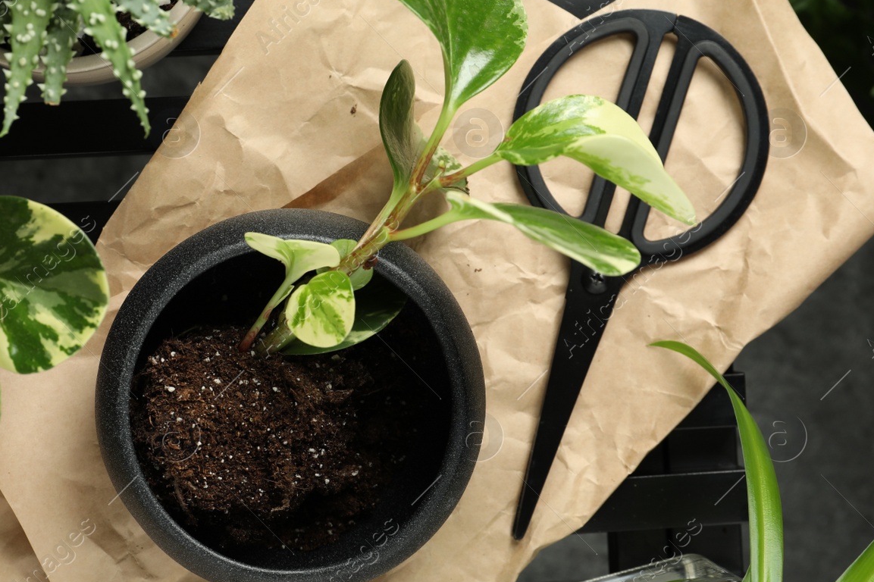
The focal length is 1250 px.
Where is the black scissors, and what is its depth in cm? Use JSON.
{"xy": [599, 195], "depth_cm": 47.5}
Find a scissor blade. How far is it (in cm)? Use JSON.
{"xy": [566, 380], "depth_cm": 47.6}
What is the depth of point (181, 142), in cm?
46.7
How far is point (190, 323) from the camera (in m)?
0.442
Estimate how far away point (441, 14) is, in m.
0.370
